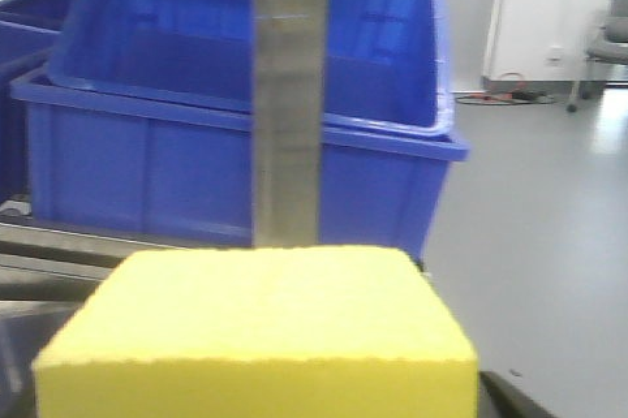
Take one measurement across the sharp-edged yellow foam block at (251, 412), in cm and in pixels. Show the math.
True size ≈ 5.2 cm
Edges: (39, 412), (474, 412)
Size in the image = 474 - 39 = 435 px
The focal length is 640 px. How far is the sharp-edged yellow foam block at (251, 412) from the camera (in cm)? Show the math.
Depth = focal length * true size / size in the image = 640 * 5.2 / 435 = 7.7 cm
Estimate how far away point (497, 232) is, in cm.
261.5
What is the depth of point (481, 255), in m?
2.42
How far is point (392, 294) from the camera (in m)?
0.09
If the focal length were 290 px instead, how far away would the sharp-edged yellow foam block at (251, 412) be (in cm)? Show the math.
Depth = focal length * true size / size in the image = 290 * 5.2 / 435 = 3.5 cm
